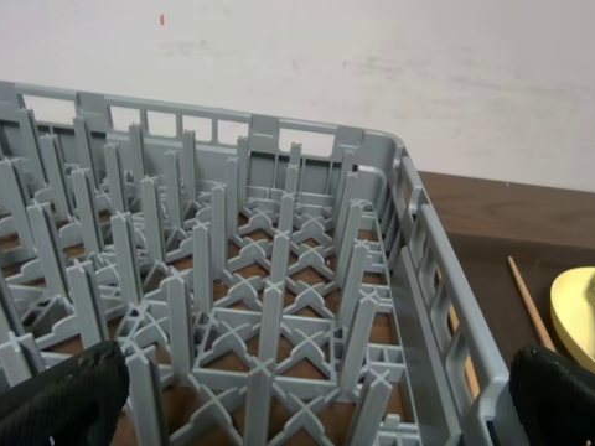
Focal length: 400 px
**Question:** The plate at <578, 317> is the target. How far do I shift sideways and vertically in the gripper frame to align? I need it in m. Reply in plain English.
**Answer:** Go 0.238 m to the right and 0.163 m down.

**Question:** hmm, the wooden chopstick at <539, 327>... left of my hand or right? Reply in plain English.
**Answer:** The wooden chopstick at <539, 327>? right.

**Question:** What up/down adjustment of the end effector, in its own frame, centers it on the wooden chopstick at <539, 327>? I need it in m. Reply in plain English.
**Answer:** It's 0.160 m down in the gripper's frame.

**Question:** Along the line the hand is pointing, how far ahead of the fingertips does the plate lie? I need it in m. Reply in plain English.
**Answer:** Roughly 0.217 m.

